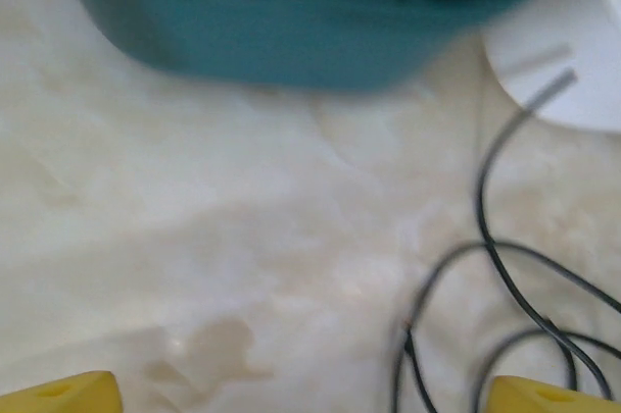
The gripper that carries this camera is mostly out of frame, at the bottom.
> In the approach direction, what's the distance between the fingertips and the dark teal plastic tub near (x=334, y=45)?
~64 millimeters
